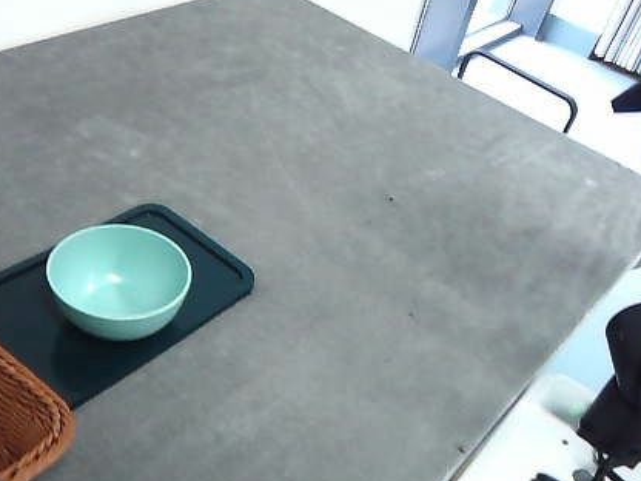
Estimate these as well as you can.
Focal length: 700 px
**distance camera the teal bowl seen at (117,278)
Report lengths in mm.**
651 mm

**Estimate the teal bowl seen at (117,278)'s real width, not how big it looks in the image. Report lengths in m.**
0.118 m

